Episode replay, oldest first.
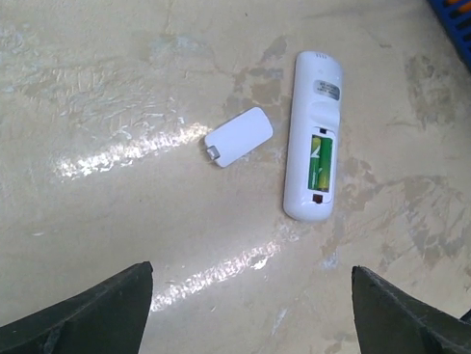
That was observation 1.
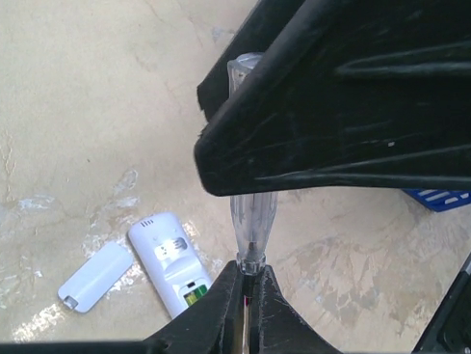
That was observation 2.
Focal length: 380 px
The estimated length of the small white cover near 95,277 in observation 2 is 61 millimetres.
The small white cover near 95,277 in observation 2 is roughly 27 millimetres across.
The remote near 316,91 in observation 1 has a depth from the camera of 309 millimetres.
